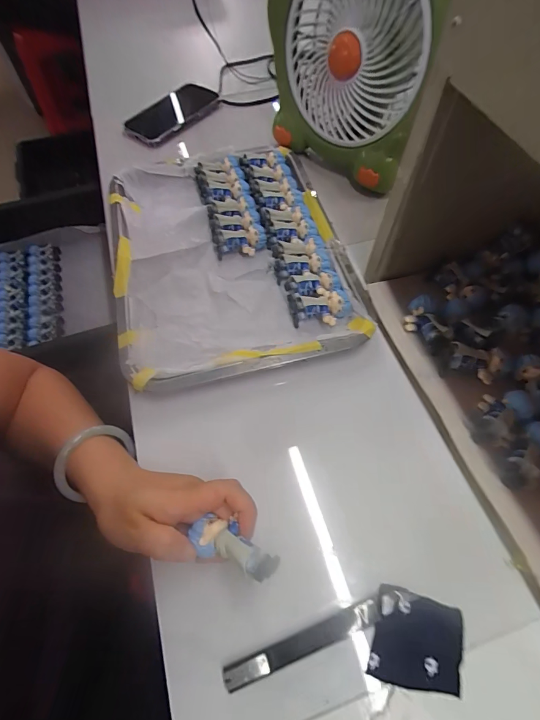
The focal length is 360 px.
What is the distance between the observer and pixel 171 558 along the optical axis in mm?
226

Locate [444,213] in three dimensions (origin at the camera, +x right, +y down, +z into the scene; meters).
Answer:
(0.171, -0.144, 0.350)

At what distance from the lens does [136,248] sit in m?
0.411

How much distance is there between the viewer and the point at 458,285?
0.367m

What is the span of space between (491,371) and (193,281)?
1.024 feet

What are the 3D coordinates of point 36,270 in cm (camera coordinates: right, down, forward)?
(-50.2, -19.3, 76.7)

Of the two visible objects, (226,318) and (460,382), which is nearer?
(460,382)

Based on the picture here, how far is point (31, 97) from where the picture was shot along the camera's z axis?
169.8 cm

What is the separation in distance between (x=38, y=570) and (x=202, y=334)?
1.036 feet

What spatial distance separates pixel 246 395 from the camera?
35.1 centimetres

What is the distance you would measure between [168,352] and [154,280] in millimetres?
98

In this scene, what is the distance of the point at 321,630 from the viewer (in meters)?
0.258

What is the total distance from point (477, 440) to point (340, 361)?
0.138 metres

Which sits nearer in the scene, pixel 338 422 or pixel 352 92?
pixel 338 422

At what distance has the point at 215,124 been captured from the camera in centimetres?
55.8

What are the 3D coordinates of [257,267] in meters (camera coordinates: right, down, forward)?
(-0.015, -0.108, 0.419)

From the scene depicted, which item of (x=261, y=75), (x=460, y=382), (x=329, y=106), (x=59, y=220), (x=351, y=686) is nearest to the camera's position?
(x=351, y=686)

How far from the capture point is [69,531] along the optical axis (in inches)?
16.23

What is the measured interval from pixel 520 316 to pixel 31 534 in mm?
568

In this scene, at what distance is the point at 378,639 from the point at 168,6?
3.064 feet

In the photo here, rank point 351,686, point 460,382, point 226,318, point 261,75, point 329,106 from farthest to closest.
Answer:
point 261,75 → point 329,106 → point 226,318 → point 460,382 → point 351,686

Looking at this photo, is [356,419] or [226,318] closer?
[356,419]

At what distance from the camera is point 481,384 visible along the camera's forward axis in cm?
32.6
